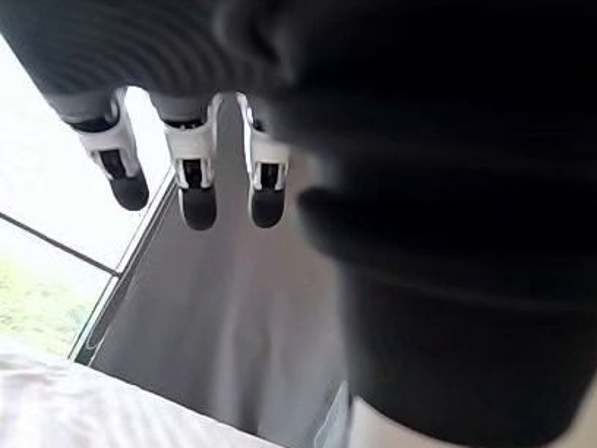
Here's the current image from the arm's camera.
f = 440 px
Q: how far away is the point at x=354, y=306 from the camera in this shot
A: I'd say 6.3 centimeters.
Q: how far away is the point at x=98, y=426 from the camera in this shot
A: I'd say 58.9 centimeters.
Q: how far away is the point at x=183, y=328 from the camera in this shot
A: I'd say 207.3 centimeters.
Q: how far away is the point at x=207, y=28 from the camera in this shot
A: I'd say 6.7 centimeters.
